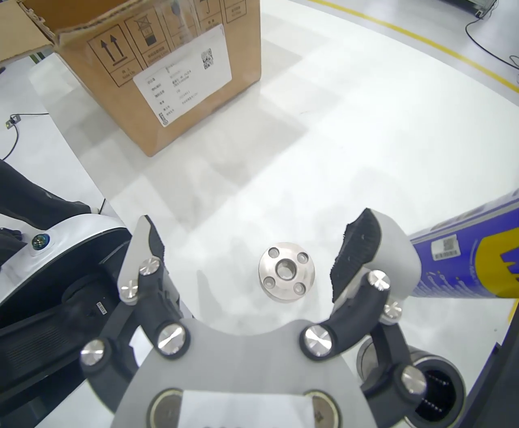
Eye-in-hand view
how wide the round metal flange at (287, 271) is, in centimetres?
6.0 cm.

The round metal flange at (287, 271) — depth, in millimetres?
205 mm.

